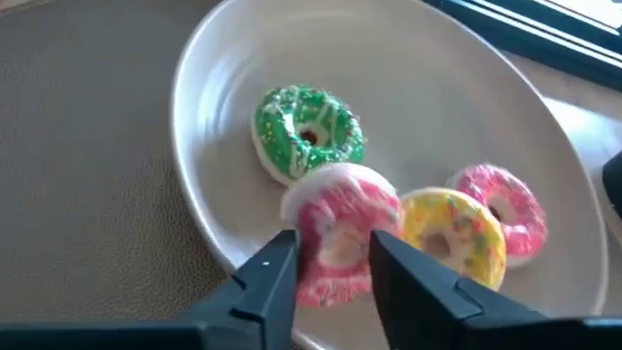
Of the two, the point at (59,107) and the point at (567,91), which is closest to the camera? the point at (59,107)
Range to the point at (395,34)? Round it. about 21 centimeters
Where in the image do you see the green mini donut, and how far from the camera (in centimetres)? (309,131), 16 centimeters
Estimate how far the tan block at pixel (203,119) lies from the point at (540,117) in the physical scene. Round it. I don't see any tan block in this image.
